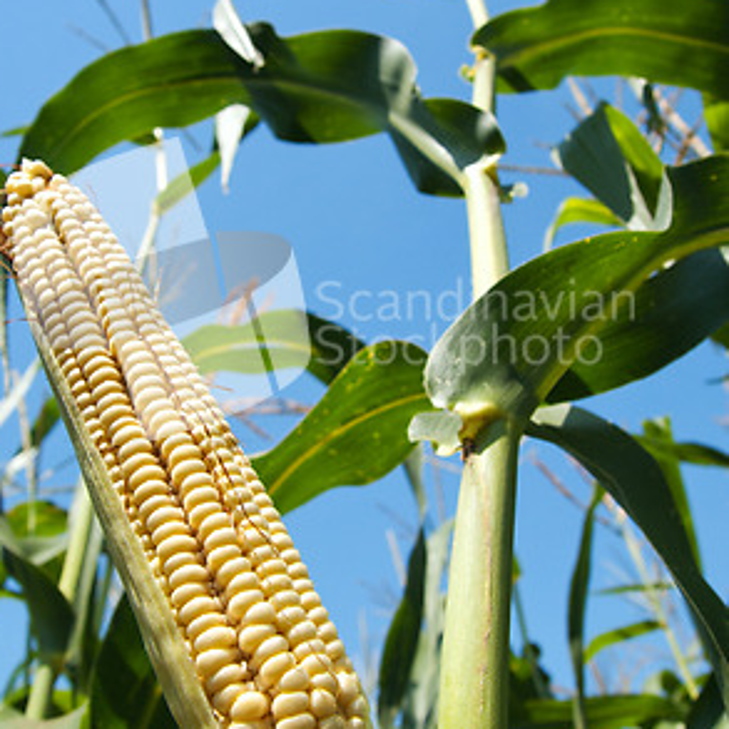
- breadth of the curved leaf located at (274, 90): 0.1 m.
